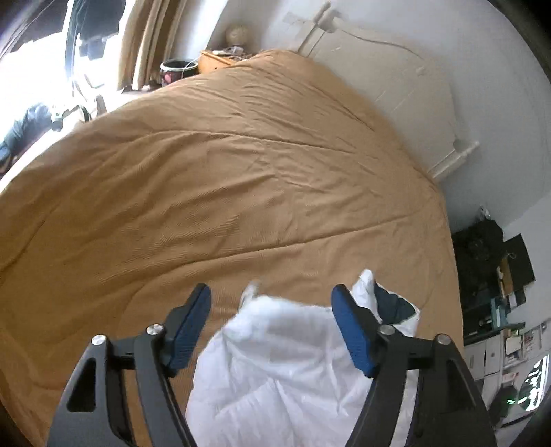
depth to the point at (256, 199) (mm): 359
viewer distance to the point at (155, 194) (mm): 268
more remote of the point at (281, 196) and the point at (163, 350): point at (281, 196)
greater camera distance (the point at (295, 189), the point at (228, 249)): point at (295, 189)
